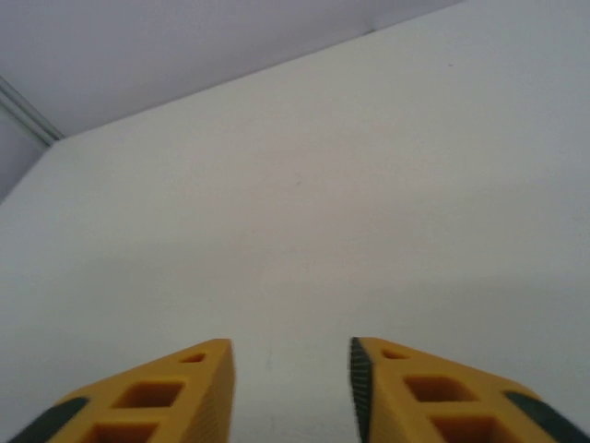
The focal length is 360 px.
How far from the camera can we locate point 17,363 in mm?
282

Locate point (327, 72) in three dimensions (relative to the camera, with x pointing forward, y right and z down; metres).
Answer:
(0.390, 0.033, -0.161)

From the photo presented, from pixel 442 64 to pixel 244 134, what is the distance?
0.649 ft

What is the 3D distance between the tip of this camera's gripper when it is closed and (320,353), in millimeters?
104

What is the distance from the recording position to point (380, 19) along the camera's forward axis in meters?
0.430

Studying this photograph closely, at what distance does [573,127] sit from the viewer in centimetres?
21.9

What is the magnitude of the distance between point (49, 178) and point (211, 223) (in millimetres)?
366

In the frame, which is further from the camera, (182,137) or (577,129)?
(182,137)

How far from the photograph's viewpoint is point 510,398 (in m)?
0.062

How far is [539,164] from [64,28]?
624mm

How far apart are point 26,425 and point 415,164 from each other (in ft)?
1.037

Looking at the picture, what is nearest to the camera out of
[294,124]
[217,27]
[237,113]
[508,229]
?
[508,229]

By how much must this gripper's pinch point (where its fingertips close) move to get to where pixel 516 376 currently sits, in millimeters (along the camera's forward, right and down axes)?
(57, 92, 30)

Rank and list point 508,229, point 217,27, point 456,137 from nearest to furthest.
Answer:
point 508,229 < point 456,137 < point 217,27

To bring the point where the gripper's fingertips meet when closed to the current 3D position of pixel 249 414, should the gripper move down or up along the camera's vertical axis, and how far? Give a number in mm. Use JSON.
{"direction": "down", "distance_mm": 64}

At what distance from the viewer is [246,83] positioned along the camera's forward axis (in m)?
0.458

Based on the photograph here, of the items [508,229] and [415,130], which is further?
[415,130]

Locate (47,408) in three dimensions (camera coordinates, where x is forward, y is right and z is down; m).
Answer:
(0.240, -0.168, 0.126)

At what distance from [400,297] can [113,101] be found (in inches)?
23.52

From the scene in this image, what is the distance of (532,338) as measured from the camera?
0.158 metres

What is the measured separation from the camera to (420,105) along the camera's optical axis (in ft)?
0.953

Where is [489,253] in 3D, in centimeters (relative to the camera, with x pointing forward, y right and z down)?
(19.0, 10.2, 1.7)

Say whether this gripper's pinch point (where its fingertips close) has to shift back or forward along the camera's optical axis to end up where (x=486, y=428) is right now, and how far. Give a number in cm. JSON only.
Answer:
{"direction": "back", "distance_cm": 3.4}

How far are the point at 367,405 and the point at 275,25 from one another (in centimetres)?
48.2

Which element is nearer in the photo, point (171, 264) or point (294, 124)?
point (171, 264)

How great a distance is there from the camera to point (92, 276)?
0.317m

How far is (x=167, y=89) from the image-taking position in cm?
56.4
